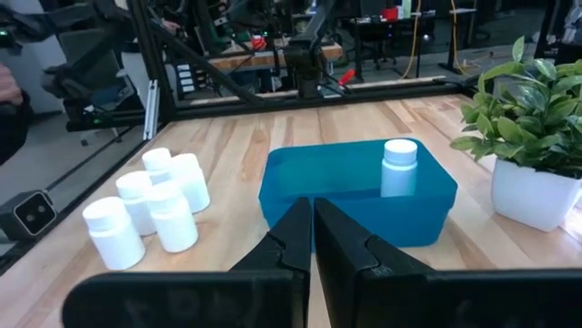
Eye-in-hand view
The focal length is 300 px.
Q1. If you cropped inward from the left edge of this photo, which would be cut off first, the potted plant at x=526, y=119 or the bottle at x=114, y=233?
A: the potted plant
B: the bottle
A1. B: the bottle

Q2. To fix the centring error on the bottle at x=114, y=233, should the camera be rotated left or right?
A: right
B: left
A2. B: left

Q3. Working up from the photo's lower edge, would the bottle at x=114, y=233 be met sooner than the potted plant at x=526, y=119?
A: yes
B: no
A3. A: yes

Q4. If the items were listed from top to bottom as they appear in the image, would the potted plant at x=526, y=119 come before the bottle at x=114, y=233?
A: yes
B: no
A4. A: yes

